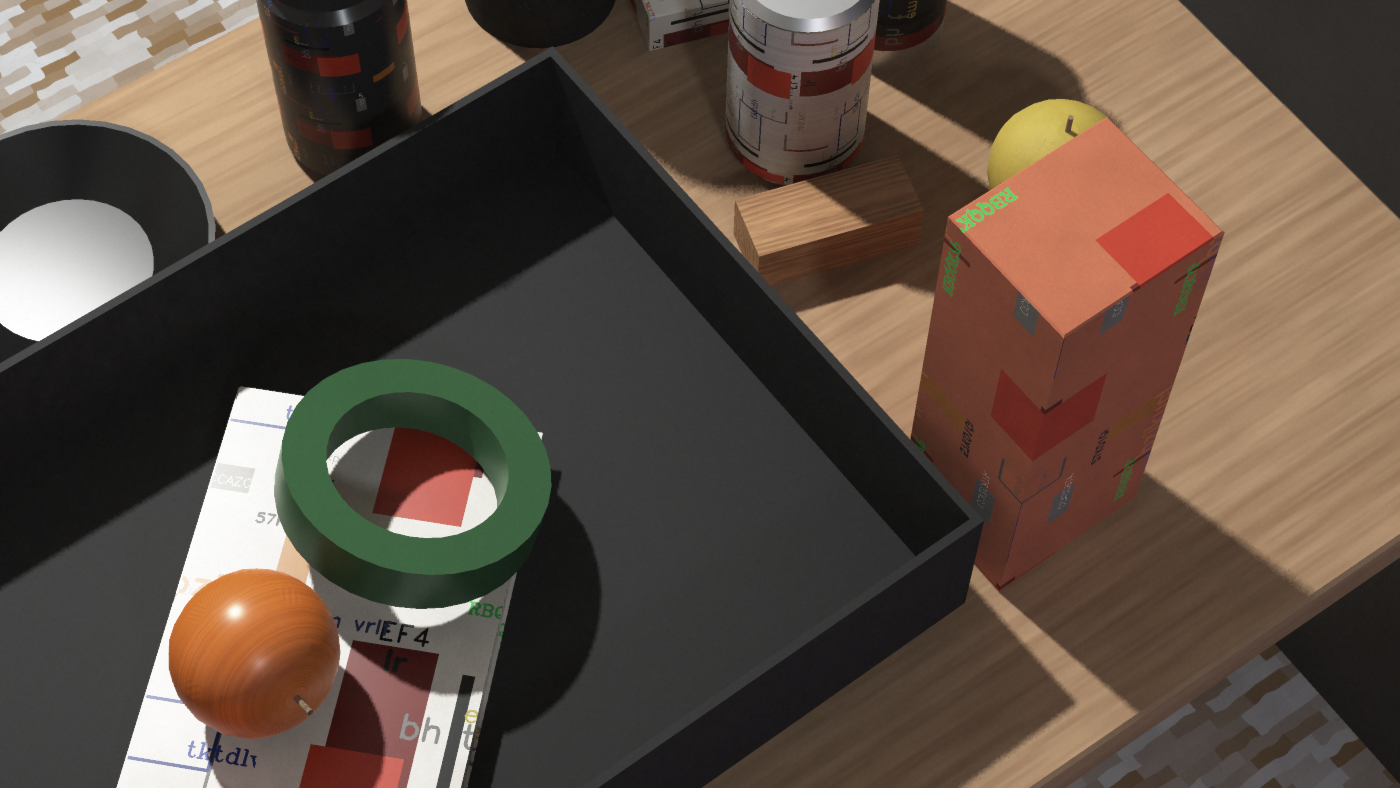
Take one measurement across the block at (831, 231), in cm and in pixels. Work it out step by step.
True size ≈ 4.2 cm
Edge pixels: (816, 177), (841, 265)
Size in pixels = sqrt((841 - 816)^2 + (265 - 177)^2) = 91 px
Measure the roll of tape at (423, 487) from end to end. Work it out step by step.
True size ≈ 11.0 cm
Edge pixels: (280, 451), (543, 517)
Size in pixels = sqrt((543 - 280)^2 + (517 - 451)^2) = 271 px
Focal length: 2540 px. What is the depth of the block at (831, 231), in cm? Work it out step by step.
Distance from the camera = focal length * true size / size in pixels = 2540 * 4.2 / 91 = 117.2 cm
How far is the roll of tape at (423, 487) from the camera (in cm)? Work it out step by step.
Distance from the camera = focal length * true size / size in pixels = 2540 * 11.0 / 271 = 103.1 cm
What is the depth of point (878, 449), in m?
1.06
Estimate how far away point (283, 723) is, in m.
1.00
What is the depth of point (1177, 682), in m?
1.07
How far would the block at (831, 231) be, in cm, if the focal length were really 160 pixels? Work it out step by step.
Distance from the camera = focal length * true size / size in pixels = 160 * 4.2 / 91 = 7.4 cm
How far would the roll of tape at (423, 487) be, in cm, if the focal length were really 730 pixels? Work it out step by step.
Distance from the camera = focal length * true size / size in pixels = 730 * 11.0 / 271 = 29.6 cm
